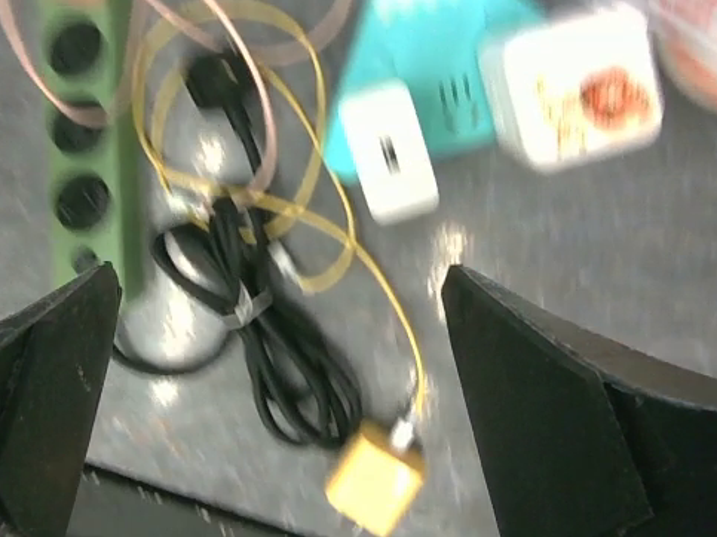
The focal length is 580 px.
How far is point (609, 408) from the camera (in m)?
0.074
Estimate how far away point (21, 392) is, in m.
0.094
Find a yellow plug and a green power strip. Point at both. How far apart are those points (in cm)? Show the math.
Yellow plug: pixel (374, 484), depth ~ 32.2 cm
Green power strip: pixel (94, 203), depth ~ 33.7 cm
Difference in the image plane ~ 22.4 cm
Depth difference = 33.7 - 32.2 = 1.5 cm
Total distance = sqrt(difference in the image plane**2 + depth difference**2) = sqrt(22.4**2 + 1.5**2) = 22.5 cm
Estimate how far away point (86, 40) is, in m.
0.334
